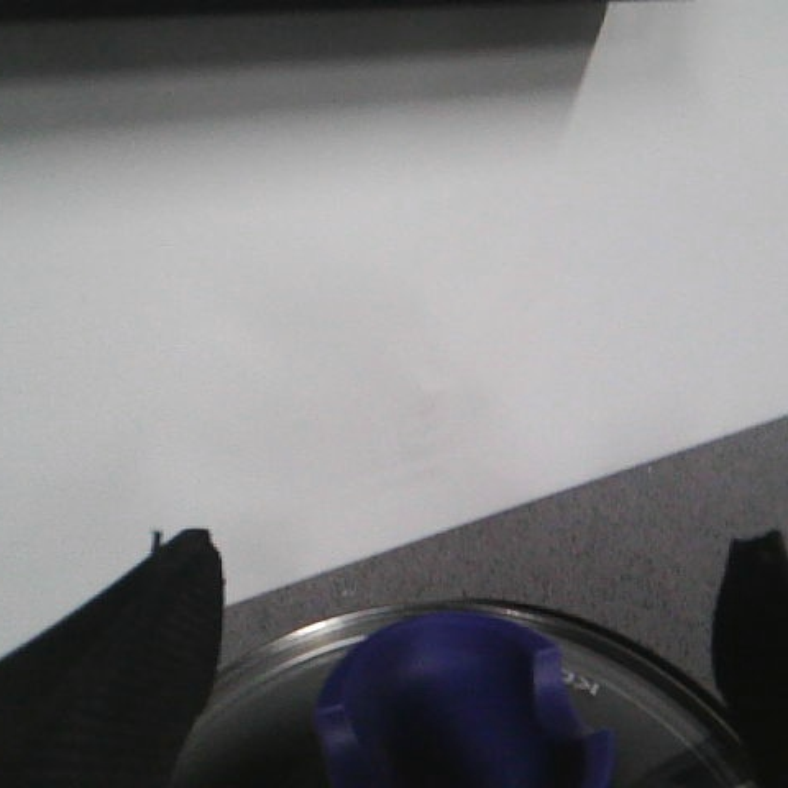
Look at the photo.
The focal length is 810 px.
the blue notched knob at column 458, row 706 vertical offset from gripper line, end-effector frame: 61 mm down.
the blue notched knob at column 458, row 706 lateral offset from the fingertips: 3 mm to the left.
